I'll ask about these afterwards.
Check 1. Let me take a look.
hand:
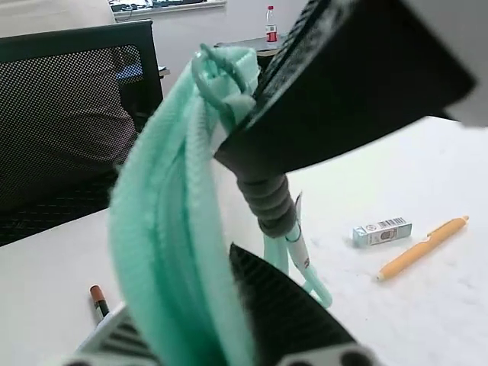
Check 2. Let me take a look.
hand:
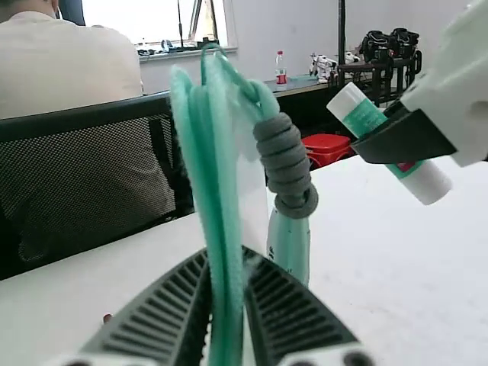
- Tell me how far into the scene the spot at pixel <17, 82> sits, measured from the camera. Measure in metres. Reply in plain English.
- Estimated at 0.664 meters.
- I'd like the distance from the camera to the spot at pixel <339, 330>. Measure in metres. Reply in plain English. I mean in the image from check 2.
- 0.088 meters or so.
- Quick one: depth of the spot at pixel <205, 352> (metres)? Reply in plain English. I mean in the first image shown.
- Looks like 0.116 meters.
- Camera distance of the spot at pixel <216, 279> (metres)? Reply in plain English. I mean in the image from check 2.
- The camera is 0.107 meters from the spot at pixel <216, 279>.
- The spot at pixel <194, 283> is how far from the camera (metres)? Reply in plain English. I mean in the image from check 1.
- It's roughly 0.118 meters from the lens.
